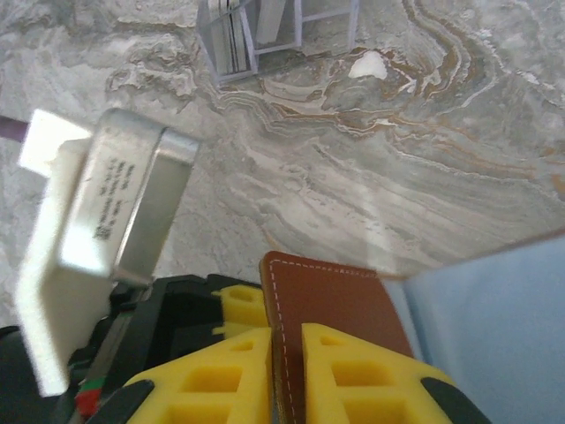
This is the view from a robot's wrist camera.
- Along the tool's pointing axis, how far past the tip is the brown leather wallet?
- 0.022 metres
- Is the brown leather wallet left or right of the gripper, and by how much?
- right 0.019 metres
